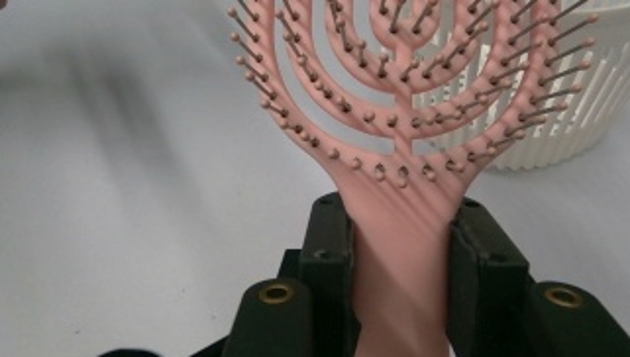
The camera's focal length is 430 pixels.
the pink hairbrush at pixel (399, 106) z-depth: 8.2cm.
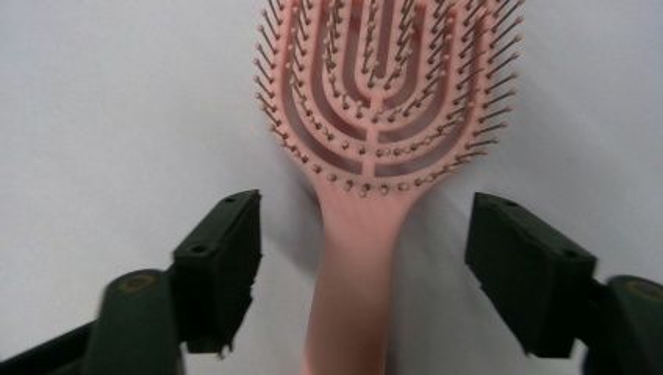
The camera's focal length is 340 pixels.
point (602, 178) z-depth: 10.9cm.
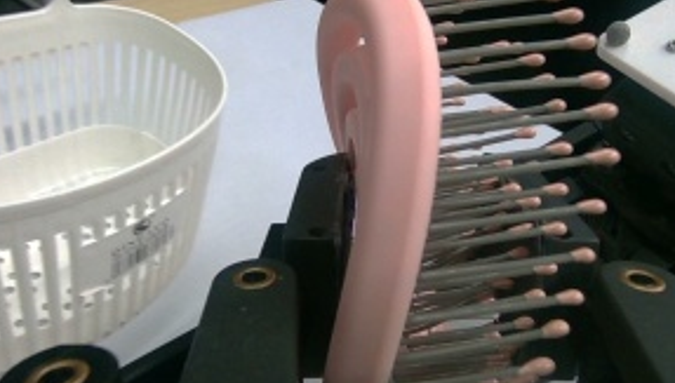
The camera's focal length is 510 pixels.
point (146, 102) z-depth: 28.8cm.
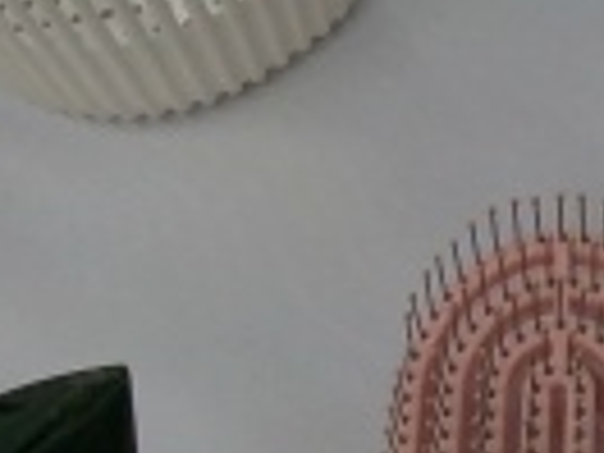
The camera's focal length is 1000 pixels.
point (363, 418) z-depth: 22.3cm.
